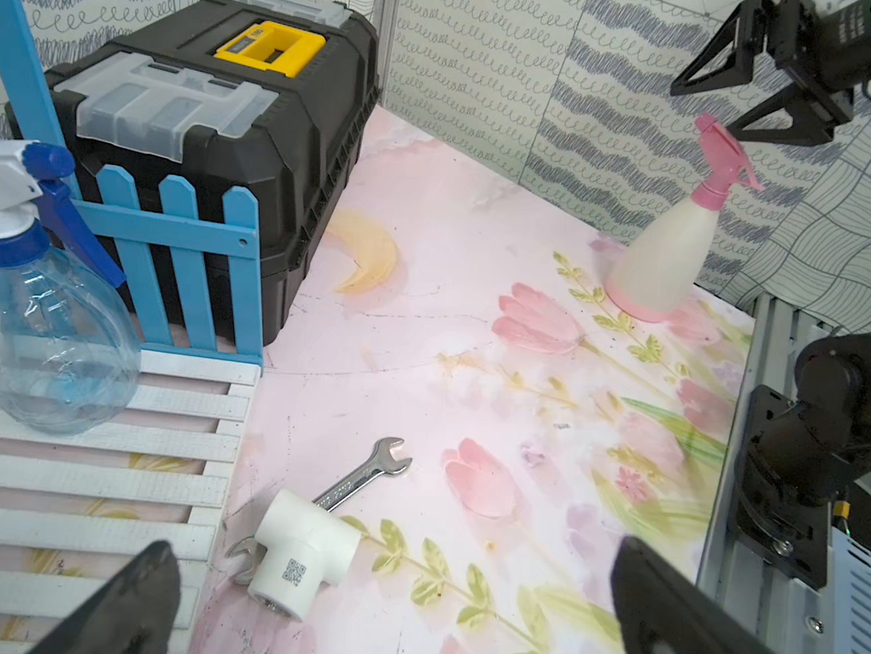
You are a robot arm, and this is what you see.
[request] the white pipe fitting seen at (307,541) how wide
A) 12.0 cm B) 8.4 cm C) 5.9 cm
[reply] C)
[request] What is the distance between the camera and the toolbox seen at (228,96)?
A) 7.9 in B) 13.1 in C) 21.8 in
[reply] B)
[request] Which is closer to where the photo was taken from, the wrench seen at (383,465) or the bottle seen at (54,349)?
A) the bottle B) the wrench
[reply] A)
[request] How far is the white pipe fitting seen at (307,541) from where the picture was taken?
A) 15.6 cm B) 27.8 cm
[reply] B)
